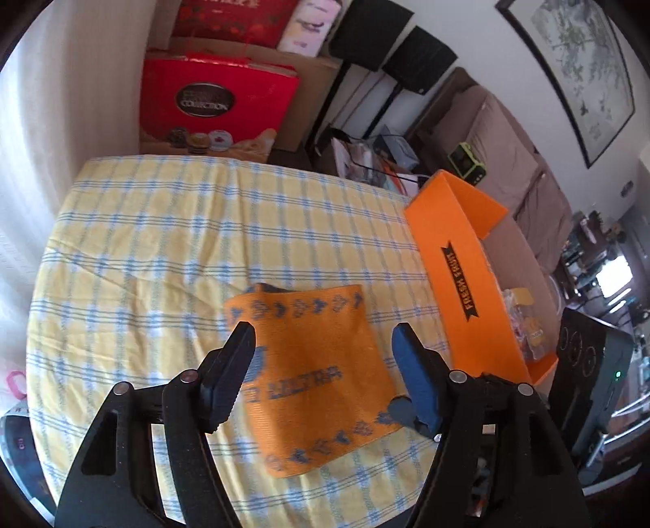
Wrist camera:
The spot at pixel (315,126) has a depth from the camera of 76 cm.
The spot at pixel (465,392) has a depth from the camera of 7 cm.
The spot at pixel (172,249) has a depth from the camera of 19 cm.
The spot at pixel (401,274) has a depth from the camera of 29 cm.
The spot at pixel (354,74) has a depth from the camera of 72 cm.
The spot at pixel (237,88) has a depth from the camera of 35 cm.
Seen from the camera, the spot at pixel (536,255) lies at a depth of 127 cm.
